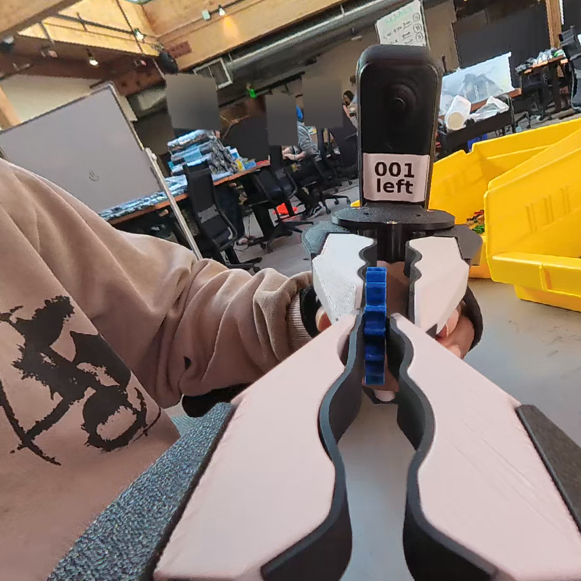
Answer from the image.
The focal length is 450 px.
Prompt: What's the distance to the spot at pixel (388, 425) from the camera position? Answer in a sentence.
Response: The depth is 299 mm.

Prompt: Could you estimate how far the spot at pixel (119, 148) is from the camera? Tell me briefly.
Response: Estimated at 3219 mm.

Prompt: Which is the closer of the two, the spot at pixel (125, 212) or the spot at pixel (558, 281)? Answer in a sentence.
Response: The nearer one is the spot at pixel (558, 281).

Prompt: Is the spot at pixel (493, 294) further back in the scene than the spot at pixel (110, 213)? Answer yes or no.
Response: no

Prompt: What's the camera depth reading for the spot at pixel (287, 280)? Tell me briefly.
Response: Approximately 404 mm.

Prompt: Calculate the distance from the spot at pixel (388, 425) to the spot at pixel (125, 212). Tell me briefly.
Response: Approximately 3313 mm.

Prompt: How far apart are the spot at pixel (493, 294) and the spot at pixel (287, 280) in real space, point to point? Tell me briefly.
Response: Somewhere around 208 mm.

